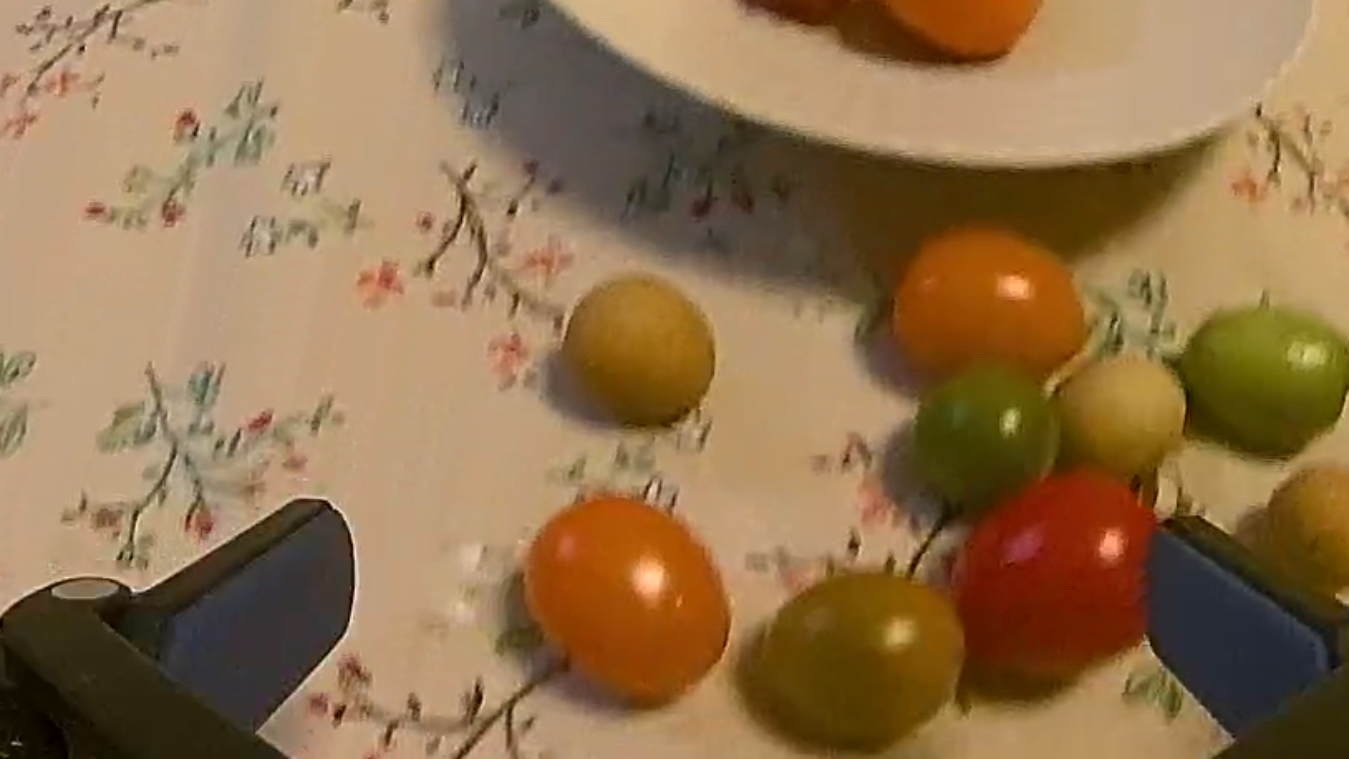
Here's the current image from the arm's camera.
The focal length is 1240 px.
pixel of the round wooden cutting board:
round wooden cutting board not visible
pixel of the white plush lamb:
no white plush lamb visible
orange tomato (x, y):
(x=622, y=592)
